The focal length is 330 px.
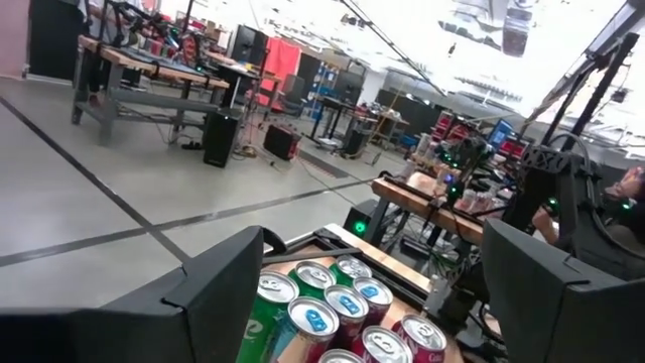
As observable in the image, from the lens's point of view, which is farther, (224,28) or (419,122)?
(419,122)

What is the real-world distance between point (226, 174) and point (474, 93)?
3877mm

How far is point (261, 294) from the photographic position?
1.108 ft

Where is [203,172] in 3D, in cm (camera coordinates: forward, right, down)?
(342.8, -127.6, -11.8)

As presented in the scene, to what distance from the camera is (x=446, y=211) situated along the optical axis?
1765 mm

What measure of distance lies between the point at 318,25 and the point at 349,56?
0.798m

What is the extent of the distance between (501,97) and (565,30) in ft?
3.563

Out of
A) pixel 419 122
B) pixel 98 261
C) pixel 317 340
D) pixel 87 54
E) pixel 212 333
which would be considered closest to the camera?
pixel 212 333

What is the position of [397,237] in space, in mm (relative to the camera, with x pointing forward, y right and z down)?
(2826, 632, 460)

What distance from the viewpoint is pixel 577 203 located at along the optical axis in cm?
45.9

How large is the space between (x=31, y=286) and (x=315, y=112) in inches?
197.78

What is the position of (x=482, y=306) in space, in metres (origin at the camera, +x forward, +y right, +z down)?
(0.693, 0.337, 0.260)

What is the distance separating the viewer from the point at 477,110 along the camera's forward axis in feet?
16.427

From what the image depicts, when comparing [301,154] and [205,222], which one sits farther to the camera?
[301,154]

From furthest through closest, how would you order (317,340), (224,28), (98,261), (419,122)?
1. (419,122)
2. (224,28)
3. (98,261)
4. (317,340)

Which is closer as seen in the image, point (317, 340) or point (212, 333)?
point (212, 333)

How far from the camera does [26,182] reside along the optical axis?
2160mm

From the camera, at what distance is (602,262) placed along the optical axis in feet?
1.300

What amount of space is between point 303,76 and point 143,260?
470.5 cm

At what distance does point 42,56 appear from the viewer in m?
3.667

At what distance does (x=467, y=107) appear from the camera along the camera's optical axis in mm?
5062

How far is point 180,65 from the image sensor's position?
11.822ft

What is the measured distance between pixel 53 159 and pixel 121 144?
796 mm
